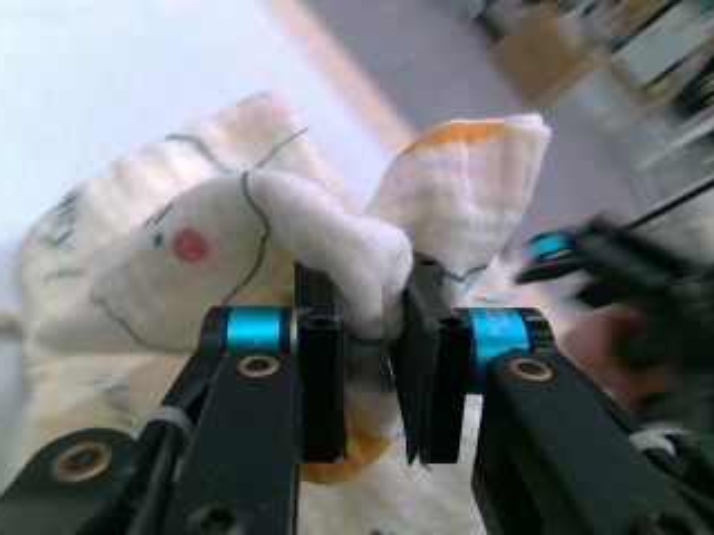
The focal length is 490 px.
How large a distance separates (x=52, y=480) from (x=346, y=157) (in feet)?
1.218

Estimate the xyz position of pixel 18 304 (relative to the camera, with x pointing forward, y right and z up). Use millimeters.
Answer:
(195, -145, -16)

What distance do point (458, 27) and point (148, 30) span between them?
2891mm

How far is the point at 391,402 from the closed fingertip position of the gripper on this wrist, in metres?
0.024

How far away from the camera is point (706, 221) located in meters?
3.260

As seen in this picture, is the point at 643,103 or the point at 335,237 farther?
the point at 643,103

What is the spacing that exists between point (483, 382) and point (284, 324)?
0.111 feet

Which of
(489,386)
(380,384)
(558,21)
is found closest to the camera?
(489,386)

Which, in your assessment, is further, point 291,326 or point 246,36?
point 246,36

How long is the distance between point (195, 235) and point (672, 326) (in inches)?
10.44

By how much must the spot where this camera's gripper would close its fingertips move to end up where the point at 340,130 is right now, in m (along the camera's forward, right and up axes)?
(0.301, -0.015, 0.125)

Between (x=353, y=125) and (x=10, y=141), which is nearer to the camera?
(x=10, y=141)

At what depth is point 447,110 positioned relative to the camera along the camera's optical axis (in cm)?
219.2

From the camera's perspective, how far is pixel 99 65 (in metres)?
0.286

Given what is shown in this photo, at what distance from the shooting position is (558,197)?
8.361 feet

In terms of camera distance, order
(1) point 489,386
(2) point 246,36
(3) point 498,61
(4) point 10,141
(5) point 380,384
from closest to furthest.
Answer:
(1) point 489,386, (5) point 380,384, (4) point 10,141, (2) point 246,36, (3) point 498,61

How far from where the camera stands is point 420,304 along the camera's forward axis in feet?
0.286

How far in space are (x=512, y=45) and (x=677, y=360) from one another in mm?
2907

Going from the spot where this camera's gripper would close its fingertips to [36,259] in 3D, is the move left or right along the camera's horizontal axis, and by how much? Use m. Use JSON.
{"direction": "left", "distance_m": 0.137}

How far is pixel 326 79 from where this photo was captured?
0.446 m

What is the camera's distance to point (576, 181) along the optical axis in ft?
9.312

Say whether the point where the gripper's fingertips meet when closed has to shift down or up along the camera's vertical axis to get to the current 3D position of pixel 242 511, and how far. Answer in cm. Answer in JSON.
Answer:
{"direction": "down", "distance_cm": 1.6}

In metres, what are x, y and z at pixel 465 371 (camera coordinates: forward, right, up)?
(0.080, 0.017, -0.017)

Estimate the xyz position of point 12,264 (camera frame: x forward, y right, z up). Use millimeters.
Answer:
(203, -154, 1)

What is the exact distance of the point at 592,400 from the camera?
0.215ft

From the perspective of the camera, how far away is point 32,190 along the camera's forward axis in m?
0.224
